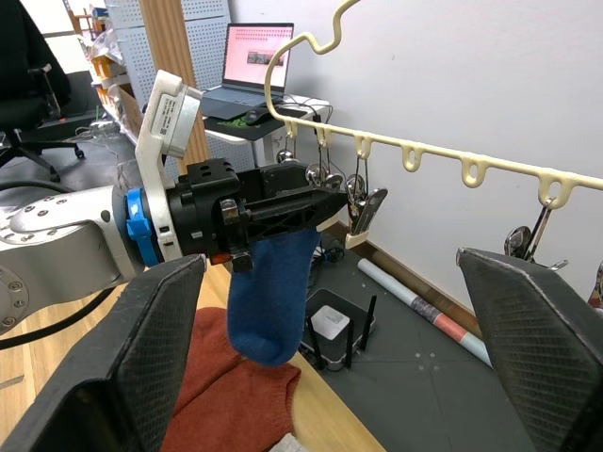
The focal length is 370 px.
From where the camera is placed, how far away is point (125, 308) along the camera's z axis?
0.231ft

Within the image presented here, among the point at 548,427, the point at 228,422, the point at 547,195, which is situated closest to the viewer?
the point at 548,427

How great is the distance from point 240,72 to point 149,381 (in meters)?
1.36

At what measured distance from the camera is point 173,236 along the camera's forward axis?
8.27 inches

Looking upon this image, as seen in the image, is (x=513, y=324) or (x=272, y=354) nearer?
(x=513, y=324)

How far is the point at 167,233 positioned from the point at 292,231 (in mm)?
75

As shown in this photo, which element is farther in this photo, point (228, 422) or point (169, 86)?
point (228, 422)

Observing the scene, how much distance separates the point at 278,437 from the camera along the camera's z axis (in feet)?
1.07

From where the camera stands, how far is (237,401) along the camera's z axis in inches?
13.90

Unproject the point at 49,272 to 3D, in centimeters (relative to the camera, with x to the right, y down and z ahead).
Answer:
(-13.9, 2.7, 20.1)

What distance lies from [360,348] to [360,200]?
99.4cm

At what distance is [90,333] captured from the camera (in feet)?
0.21

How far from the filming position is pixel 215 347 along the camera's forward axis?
40.5 centimetres

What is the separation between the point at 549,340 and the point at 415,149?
0.15 meters

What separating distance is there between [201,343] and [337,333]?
2.471 feet

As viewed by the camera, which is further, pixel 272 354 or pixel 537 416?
pixel 272 354

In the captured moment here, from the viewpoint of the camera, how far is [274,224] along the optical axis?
8.93 inches

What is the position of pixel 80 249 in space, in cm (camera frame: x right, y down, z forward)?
(-12.3, 1.4, 20.3)

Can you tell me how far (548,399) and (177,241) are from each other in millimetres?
189

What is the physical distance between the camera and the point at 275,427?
1.089 ft

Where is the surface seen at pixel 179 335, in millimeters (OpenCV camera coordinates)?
(-28, 25, 83)

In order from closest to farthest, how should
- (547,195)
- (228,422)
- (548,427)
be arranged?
(548,427)
(547,195)
(228,422)

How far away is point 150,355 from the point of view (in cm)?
6.8
